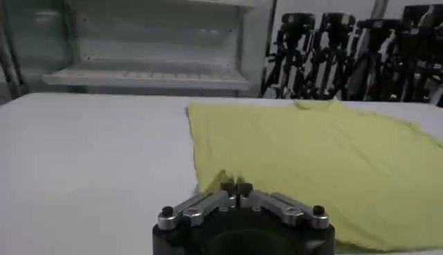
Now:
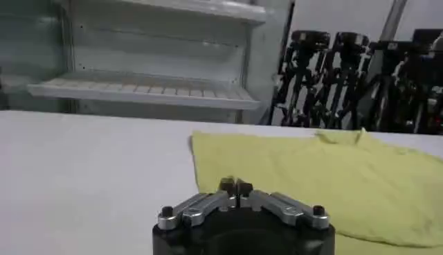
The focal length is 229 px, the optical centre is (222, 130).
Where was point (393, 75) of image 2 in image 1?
[379, 52]
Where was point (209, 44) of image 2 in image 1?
[205, 30]
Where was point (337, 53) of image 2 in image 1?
[325, 33]
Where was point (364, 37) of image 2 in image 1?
[350, 17]
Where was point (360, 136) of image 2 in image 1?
[332, 104]
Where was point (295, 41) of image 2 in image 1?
[285, 24]
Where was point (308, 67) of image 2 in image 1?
[297, 48]
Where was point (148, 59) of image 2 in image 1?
[148, 47]
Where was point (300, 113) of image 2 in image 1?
[291, 92]
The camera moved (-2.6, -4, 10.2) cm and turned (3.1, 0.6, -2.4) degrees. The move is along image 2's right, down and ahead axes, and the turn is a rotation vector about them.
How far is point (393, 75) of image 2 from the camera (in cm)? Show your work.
Same point in image 1: (379, 52)
Lens distortion: small
With the camera's turn undone = (379, 52) rotated by (-3.1, -0.6, 2.4) degrees = (376, 72)
Shift in x = 376 - 393 = -17 px
Pixels from centre = 376 - 222 = 154 px
Depth = (focal length * move right - pixels from centre * move ahead) / shift = (229 * (-2.6) - 154 * 10.2) / (-17) = (-595.4 - 1570.8) / (-17) = -2166.2 / (-17) = 127.4 cm
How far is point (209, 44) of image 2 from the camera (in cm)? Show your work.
Same point in image 1: (205, 30)
Lens distortion: small
With the camera's turn undone = (205, 30) rotated by (-3.1, -0.6, 2.4) degrees = (207, 44)
Shift in x = 207 - 209 = -2 px, too small to triangulate
Estimated depth ~ 123.2 cm
